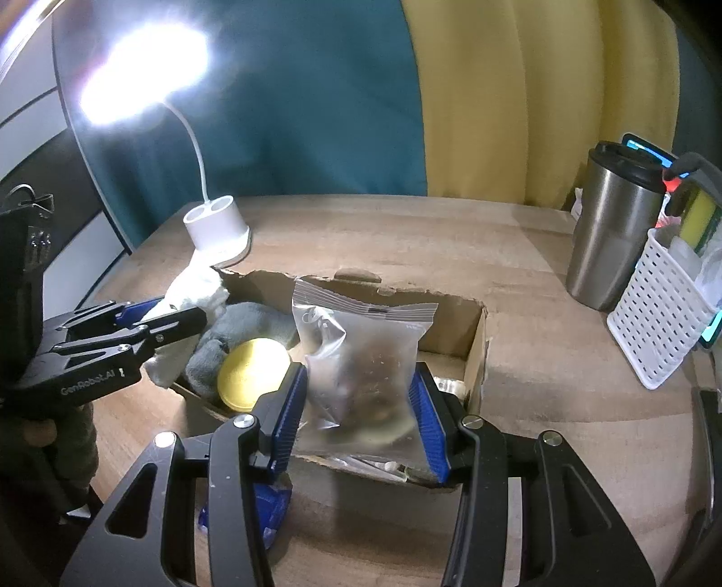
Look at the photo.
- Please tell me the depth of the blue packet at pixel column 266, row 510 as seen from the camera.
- approx. 5.6 inches
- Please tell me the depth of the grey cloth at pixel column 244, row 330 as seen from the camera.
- approx. 9.3 inches
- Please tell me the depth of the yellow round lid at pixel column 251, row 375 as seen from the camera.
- approx. 6.7 inches
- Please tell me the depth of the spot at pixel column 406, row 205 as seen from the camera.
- approx. 16.8 inches
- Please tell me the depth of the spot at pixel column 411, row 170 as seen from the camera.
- approx. 16.2 inches
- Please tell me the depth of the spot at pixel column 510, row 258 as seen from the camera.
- approx. 11.9 inches
